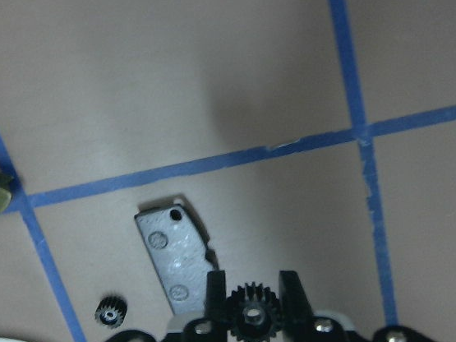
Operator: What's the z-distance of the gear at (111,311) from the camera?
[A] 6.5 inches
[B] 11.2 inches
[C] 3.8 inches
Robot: [B] 11.2 inches
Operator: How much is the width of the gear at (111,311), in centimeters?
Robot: 2.0 centimeters
